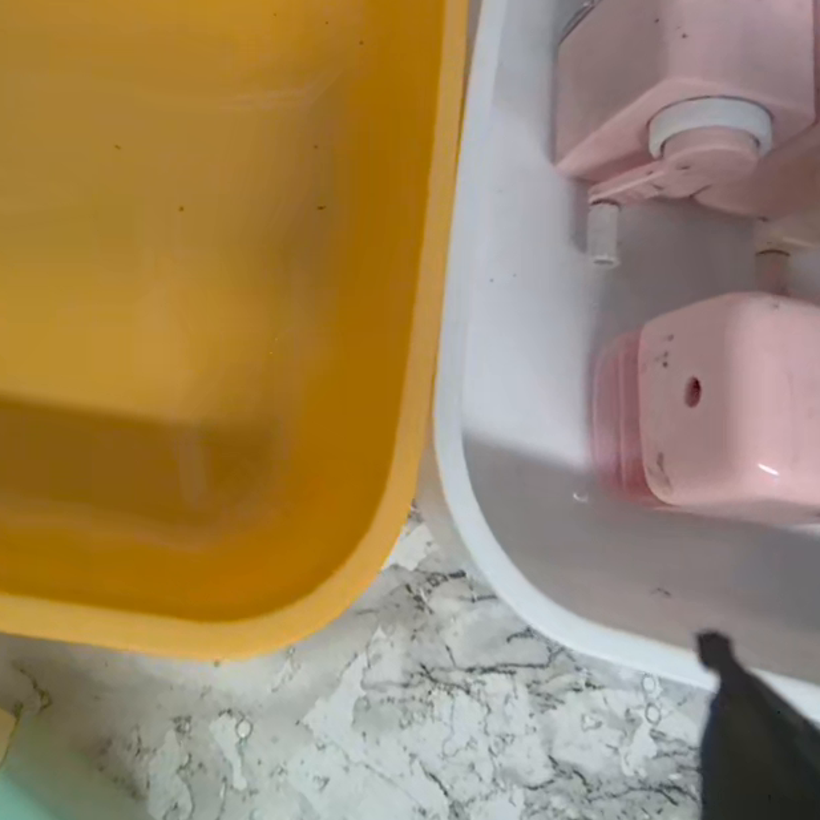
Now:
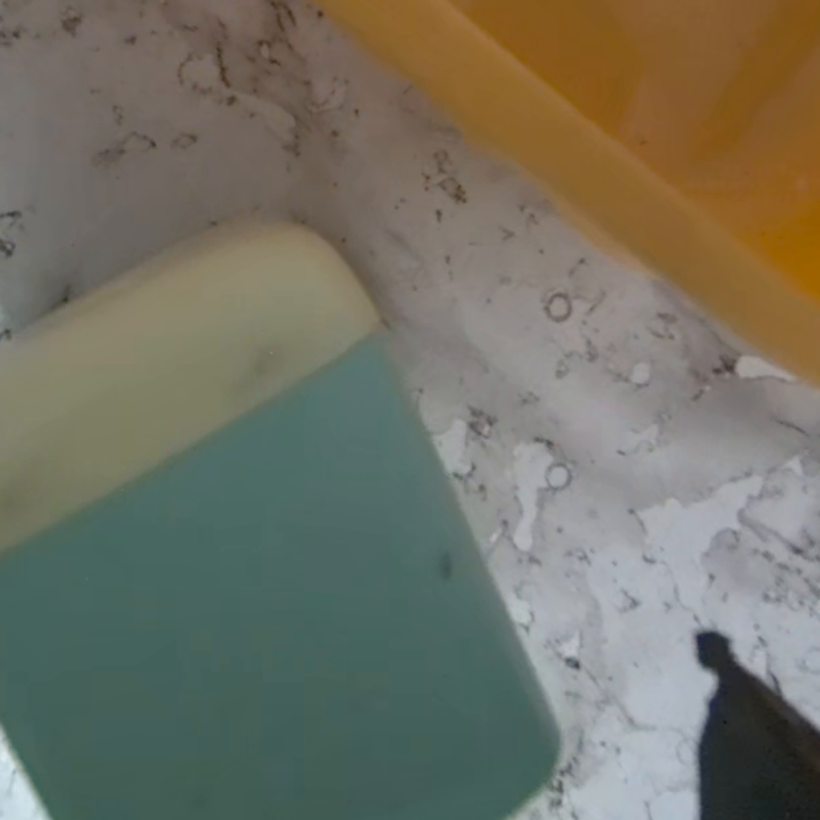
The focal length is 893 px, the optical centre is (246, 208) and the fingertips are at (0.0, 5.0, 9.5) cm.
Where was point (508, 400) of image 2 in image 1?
[193, 700]
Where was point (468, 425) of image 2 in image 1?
[176, 731]
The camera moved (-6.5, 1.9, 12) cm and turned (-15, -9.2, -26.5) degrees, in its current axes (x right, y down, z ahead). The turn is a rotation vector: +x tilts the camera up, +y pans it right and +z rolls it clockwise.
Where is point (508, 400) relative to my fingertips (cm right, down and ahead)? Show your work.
Same point in image 1: (193, 700)
Lens distortion: small
Without the rotation = (193, 700) rotated by (15, 9.2, 26.5) degrees = (189, 396)
Shift in x = 189 - 508 = -319 px
Pixels from centre = 189 - 246 = -57 px
Depth = (focal length * move right - pixels from centre * move ahead) / shift = (893 * (-6.5) - (-57) * 12) / (-319) = (-5804.5 - (-684)) / (-319) = -5120.5 / (-319) = 16.1 cm
Right of the camera: about 4.7 cm
Down from the camera: about 3.2 cm
Offset = (right, down, depth) - fingertips = (4.7, 3.2, 16.1) - (0.0, 5.0, 9.5) = (4.7, -1.8, 6.6) cm
Would closing now pinch that exact spot? no
